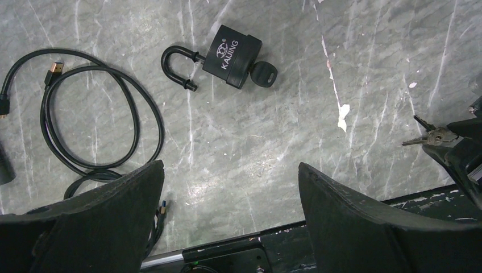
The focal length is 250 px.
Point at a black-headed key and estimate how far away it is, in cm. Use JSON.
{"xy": [262, 74], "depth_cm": 26.9}
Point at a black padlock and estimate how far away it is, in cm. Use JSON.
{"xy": [233, 56], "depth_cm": 26.1}
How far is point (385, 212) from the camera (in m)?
0.07
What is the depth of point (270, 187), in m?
0.32
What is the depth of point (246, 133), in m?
0.31
